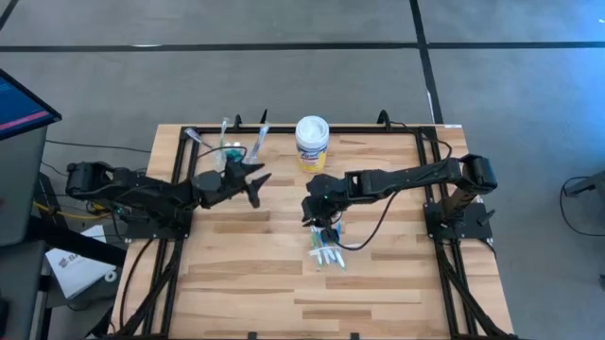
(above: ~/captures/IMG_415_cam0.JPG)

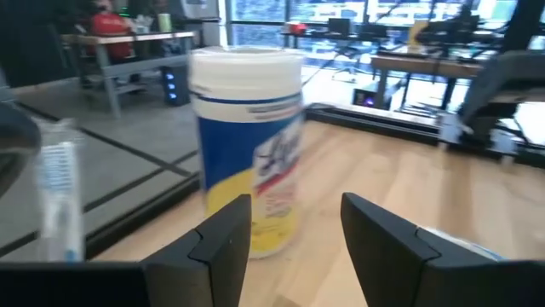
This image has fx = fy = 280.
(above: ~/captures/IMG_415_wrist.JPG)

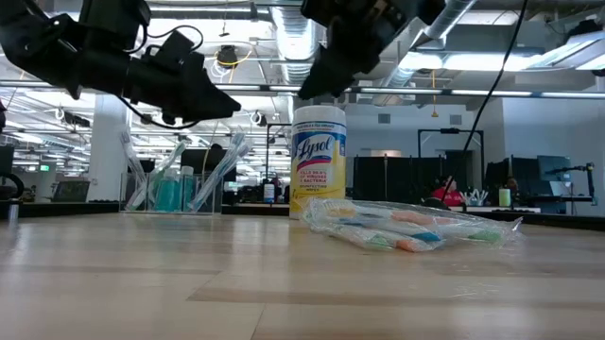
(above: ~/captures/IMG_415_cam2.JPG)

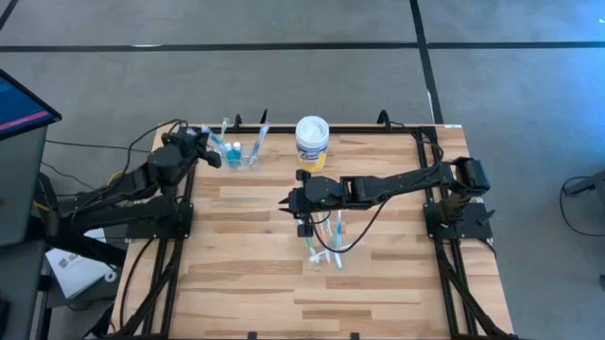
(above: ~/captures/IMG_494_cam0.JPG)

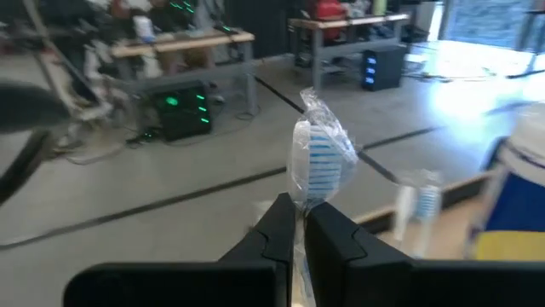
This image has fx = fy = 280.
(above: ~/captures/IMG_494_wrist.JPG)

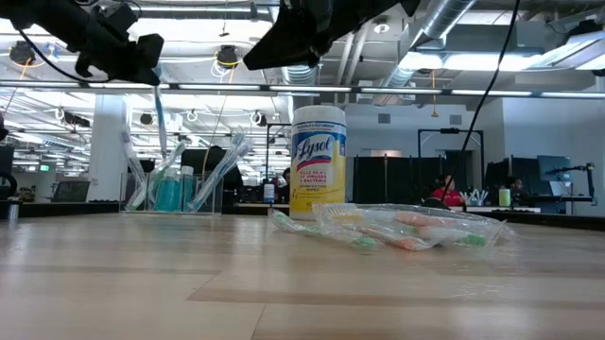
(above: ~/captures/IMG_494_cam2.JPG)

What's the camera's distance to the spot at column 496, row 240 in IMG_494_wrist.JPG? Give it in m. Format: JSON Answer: {"answer_m": 0.307}
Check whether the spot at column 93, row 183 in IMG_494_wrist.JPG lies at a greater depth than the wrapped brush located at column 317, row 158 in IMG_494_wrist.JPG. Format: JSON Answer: {"answer": true}
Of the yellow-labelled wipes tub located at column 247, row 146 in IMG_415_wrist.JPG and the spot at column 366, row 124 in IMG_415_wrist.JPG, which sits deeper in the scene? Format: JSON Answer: {"answer": "spot at column 366, row 124 in IMG_415_wrist.JPG"}
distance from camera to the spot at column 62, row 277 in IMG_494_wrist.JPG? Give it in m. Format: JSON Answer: {"answer_m": 1.492}
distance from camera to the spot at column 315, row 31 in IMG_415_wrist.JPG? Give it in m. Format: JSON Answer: {"answer_m": 3.845}
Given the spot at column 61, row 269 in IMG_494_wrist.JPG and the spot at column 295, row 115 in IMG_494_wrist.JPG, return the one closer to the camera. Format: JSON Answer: {"answer": "spot at column 61, row 269 in IMG_494_wrist.JPG"}
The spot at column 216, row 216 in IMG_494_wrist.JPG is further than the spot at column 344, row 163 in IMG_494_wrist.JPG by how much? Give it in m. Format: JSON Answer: {"answer_m": 1.739}
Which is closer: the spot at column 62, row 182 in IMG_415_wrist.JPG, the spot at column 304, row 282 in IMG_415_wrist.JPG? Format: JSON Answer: {"answer": "spot at column 62, row 182 in IMG_415_wrist.JPG"}
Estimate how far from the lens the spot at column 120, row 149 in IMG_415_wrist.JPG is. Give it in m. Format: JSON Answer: {"answer_m": 2.547}
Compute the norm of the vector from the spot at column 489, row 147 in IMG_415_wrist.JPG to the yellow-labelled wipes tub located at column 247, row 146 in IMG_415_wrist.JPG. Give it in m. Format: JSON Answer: {"answer_m": 0.520}
